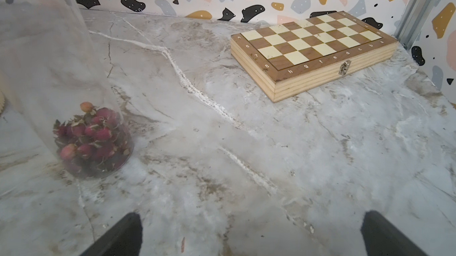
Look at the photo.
For alignment with the tall slim jar near column 50, row 62, would you move the gripper left or right? Tell me briefly. Left for the tall slim jar near column 50, row 62.
I want to know the distance between the gripper fingertips and the dried flower tea near column 92, row 139. A rough figure will do. Answer in a sentence. I estimate 150 mm.
Forward gap along the tool axis between gripper tips and the tall slim jar near column 50, row 62? A rough figure will do. Tell me briefly. 59 mm or so.
